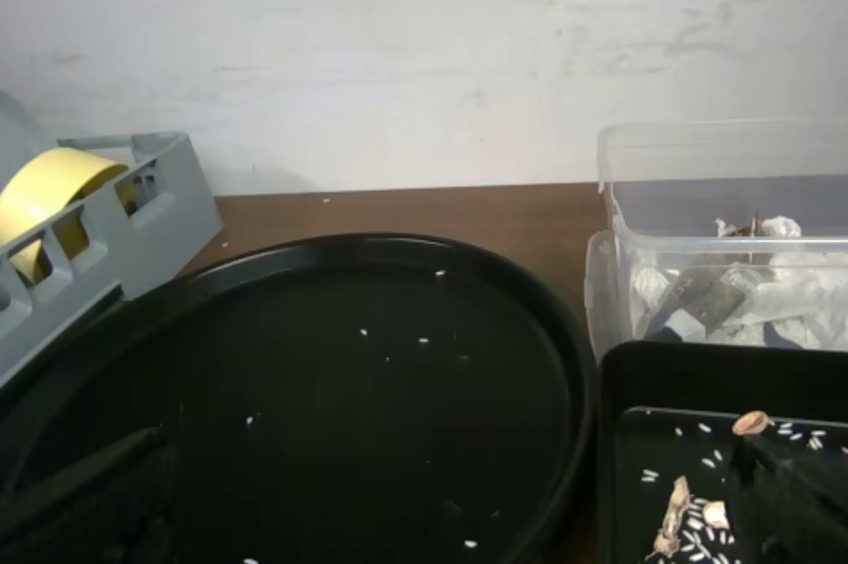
Input: Is the black tray @ (355, 369) on the gripper's right or left side? Answer in a sentence.
Output: Horizontally, the black tray @ (355, 369) is offset from the gripper to the left.
Input: How much farther forward along the gripper's axis is the black tray @ (355, 369) than the fingertips? Answer in metres. Answer in a sentence.
Output: The along-axis distance from the fingertips to the black tray @ (355, 369) works out to 0.243 m.
